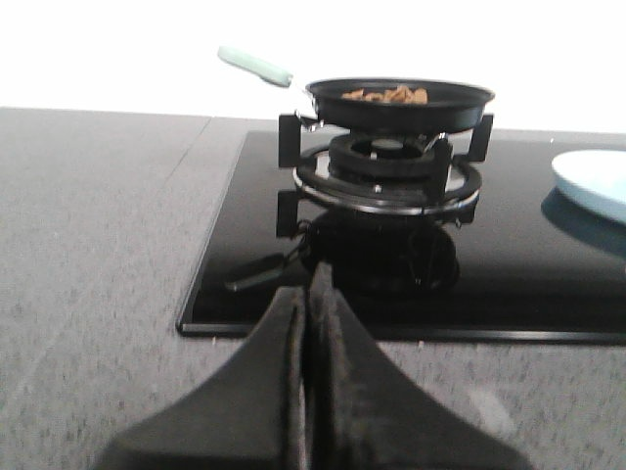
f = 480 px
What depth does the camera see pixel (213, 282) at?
29.3 centimetres
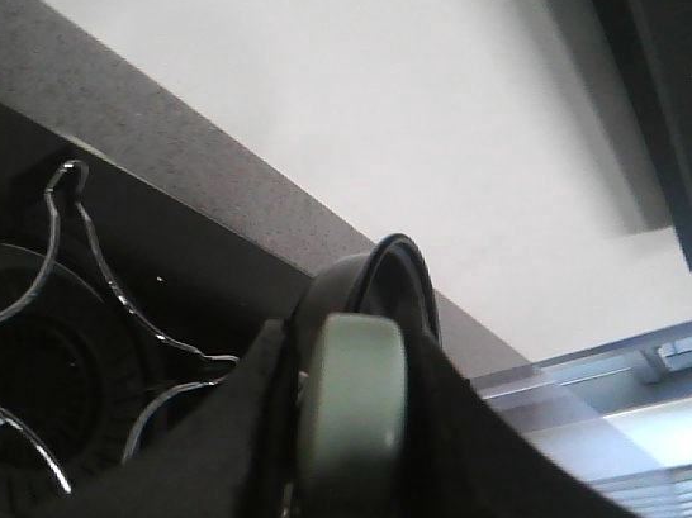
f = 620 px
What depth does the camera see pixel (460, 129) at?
57.3 centimetres
